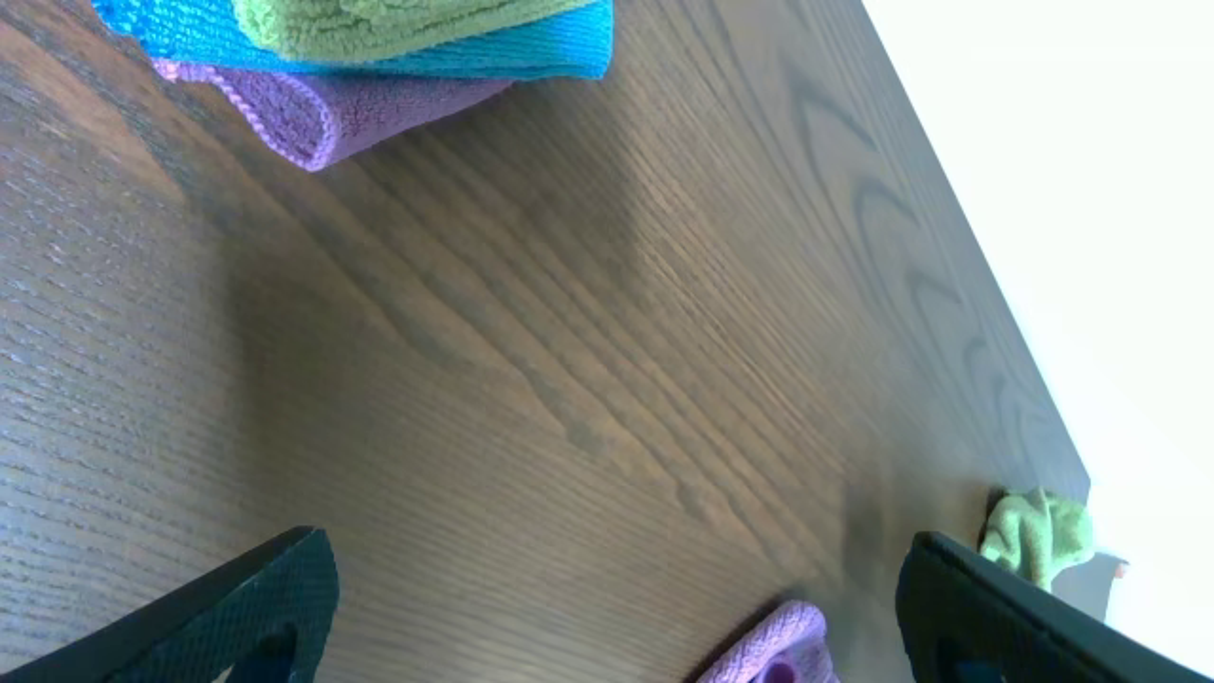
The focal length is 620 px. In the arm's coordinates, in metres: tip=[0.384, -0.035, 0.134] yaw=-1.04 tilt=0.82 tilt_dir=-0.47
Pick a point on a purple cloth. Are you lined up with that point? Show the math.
Purple cloth: pixel (317, 116)
Where the gripper would land if lowered straight down: (313, 427)
Offset right in the picture ≈ -0.007 m
Offset up in the picture ≈ 0.093 m
Picture right, in the arm's axes = (cos(yaw), sin(yaw)) = (cos(-1.04), sin(-1.04)) = (0.506, -0.862)
Picture up, in the arm's axes = (-sin(yaw), cos(yaw)) = (0.862, 0.506)
Move = offset right · picture right + offset up · picture up = -0.007 · (0.506, -0.862) + 0.093 · (0.862, 0.506) = (0.077, 0.053) m
Target = tip + move = (0.384, -0.035) + (0.077, 0.053) = (0.461, 0.018) m
Length of the move = √(0.077² + 0.053²) = 0.093 m
Lined up (within 0.02 m)? 0.093 ≥ 0.02, so no
